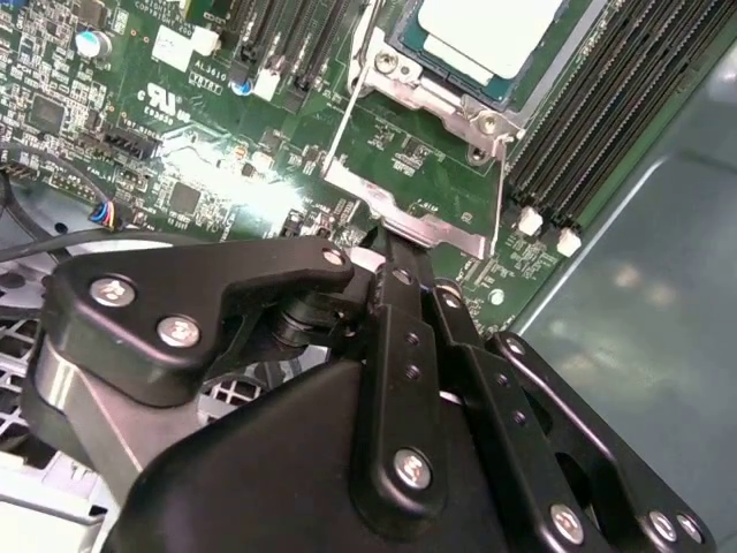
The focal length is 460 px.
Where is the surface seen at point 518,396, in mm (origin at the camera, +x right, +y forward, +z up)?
(31, 92, -25)

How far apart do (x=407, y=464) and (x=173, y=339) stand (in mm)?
38

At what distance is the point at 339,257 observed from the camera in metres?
0.117

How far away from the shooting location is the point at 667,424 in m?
0.136

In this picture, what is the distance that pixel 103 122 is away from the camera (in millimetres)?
178

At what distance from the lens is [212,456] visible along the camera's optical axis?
0.058m

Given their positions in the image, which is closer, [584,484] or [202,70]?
[584,484]

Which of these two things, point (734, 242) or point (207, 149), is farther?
point (207, 149)

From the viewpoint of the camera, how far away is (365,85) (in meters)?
0.173

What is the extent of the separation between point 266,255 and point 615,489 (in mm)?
84

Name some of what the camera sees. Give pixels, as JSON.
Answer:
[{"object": "raised cpu cover", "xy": [415, 212]}]

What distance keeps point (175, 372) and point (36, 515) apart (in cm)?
14.8

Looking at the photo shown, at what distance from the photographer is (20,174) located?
18.5cm

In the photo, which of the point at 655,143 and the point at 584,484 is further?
the point at 655,143

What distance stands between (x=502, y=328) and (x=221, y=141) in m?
0.156

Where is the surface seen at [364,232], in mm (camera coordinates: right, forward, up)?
(-1, 202, 19)

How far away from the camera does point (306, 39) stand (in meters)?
0.166

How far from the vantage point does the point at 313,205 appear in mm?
196
